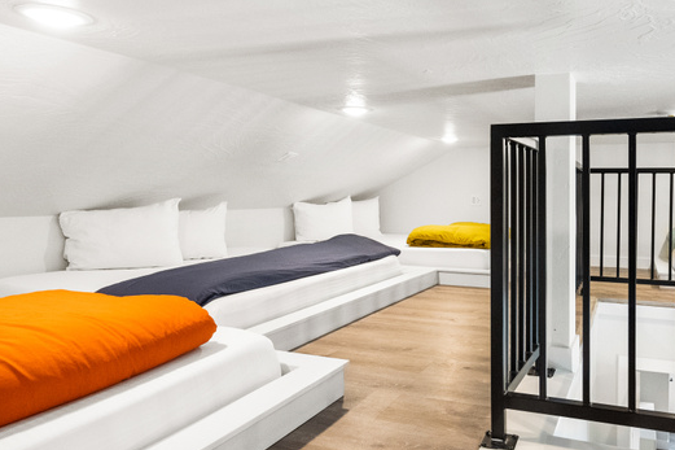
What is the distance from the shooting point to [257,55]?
289 cm

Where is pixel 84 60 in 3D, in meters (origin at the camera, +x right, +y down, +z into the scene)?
(-1.16, -0.77, 2.85)

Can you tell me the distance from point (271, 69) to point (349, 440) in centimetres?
192

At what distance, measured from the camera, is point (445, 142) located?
6822 millimetres

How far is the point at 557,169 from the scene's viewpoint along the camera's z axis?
3.24 metres

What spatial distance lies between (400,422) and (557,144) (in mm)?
1801

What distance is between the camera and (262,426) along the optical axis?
2154 millimetres

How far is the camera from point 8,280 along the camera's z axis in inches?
138

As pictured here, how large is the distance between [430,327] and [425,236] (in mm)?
2161

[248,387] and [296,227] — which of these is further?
[296,227]

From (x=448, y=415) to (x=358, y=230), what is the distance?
452 cm

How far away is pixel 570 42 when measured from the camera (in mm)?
2573

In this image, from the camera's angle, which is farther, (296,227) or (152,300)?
(296,227)

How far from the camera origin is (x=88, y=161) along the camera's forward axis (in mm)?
3721

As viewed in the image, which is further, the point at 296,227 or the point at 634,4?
the point at 296,227

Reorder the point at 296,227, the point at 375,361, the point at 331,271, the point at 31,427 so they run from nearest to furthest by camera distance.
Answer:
1. the point at 31,427
2. the point at 375,361
3. the point at 331,271
4. the point at 296,227

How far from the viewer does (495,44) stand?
2.64 meters

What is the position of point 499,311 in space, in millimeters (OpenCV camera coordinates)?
(584, 308, 2084)

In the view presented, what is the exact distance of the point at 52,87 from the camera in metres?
2.93

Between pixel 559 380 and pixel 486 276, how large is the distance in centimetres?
242

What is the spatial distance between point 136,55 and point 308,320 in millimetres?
1721

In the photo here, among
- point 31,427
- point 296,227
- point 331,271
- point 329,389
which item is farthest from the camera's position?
point 296,227

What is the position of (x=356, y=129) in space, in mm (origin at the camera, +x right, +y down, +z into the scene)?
(195, -860, 5280)
